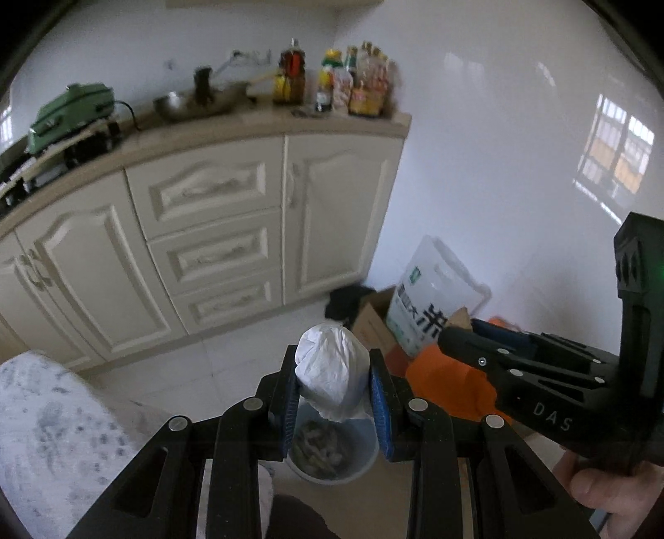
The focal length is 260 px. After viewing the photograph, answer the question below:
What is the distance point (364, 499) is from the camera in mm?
614

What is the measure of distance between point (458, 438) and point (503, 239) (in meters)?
0.667

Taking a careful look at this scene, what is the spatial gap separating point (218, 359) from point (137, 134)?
0.824 m

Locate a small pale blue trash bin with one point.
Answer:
[356, 460]

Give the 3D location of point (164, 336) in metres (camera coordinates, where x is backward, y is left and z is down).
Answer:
(-0.775, 0.595, 0.163)

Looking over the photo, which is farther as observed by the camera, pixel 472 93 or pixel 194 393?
pixel 194 393

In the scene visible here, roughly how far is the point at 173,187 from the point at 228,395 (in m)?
0.695

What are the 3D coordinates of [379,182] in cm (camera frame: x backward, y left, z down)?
(-81.1, -16.0, -36.2)

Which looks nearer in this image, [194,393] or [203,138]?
[203,138]

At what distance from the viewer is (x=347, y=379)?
3.73 inches

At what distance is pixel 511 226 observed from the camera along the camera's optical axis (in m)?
0.528

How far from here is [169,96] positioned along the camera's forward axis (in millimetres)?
463

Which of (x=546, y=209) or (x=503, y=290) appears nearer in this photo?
(x=546, y=209)

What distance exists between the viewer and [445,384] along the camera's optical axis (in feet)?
1.838

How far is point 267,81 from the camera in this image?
77.1 cm

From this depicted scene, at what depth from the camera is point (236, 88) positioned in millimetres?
538

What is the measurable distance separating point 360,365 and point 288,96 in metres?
0.987

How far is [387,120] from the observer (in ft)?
2.223

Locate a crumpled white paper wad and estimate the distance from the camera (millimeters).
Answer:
(332,368), 95 millimeters

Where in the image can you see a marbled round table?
(45,431)
